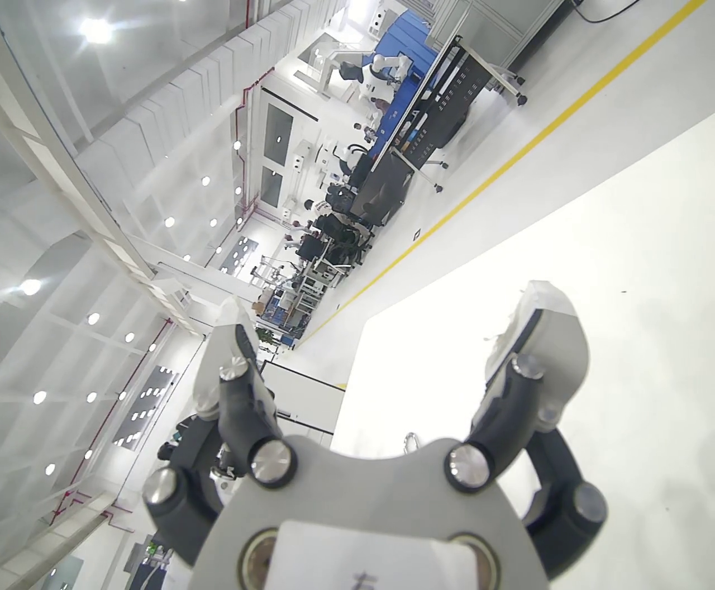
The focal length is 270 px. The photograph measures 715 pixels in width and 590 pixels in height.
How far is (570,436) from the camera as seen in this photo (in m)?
0.24

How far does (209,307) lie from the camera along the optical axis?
6637 millimetres

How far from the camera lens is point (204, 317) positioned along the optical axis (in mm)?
6856

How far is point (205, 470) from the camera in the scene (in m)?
0.09

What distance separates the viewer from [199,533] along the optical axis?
0.216 ft

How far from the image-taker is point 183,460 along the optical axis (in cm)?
8.3

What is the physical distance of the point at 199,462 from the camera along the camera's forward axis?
0.280ft
